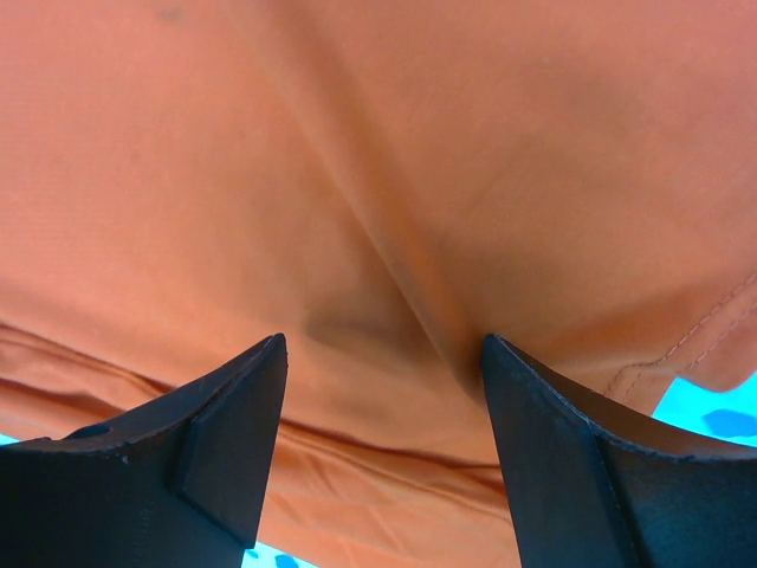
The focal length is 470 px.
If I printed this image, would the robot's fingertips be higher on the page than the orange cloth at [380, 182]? No.
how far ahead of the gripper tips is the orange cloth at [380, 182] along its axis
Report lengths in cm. 2.3 cm.
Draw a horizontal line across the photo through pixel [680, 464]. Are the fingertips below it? No.
